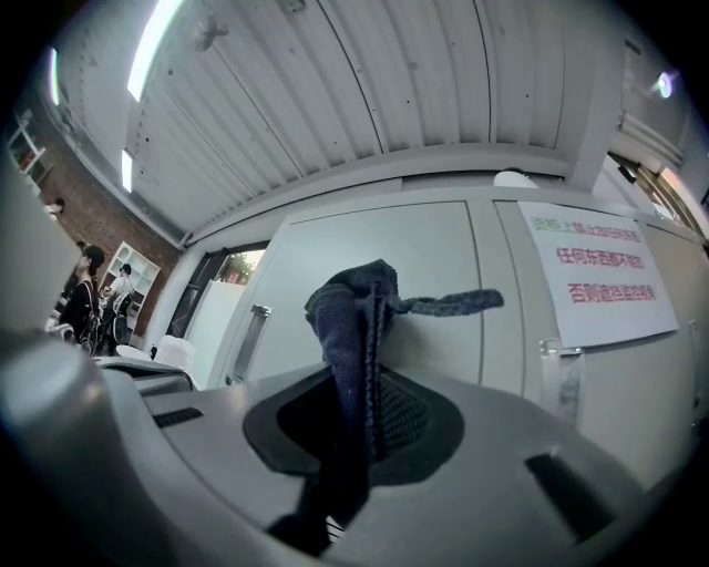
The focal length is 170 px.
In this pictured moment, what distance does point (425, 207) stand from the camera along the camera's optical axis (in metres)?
0.175

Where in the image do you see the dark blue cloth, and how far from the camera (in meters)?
[355,322], 0.092 meters

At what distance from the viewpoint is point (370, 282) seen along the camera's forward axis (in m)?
0.103

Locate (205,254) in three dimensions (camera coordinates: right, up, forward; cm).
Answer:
(-302.5, 48.7, 270.2)

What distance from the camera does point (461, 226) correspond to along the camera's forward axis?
14.6cm

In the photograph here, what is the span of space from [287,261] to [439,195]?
211 mm

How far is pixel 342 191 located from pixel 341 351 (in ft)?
4.146

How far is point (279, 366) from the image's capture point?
143 millimetres

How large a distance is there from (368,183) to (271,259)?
1.053 metres

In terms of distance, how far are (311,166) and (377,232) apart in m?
1.431

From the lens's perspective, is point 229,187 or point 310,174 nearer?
point 310,174

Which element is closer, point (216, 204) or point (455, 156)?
point (455, 156)

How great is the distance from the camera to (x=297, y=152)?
1128mm

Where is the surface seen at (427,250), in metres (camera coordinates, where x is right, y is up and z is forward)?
(0.066, 0.025, 0.147)

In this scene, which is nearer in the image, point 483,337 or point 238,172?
point 483,337

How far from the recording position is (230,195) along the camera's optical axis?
166.2 cm

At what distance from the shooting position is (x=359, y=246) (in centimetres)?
18.2

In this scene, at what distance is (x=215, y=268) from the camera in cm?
222.3
